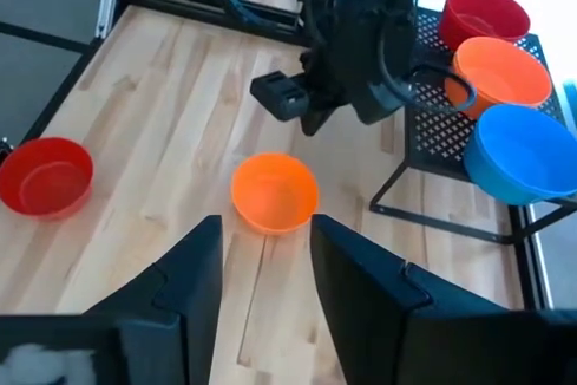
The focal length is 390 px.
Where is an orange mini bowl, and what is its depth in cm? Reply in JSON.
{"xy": [275, 191], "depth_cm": 56.3}
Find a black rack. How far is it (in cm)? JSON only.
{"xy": [430, 126], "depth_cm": 48.4}
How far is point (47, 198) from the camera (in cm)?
51.9
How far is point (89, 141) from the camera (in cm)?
58.0
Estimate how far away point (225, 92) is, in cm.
66.1
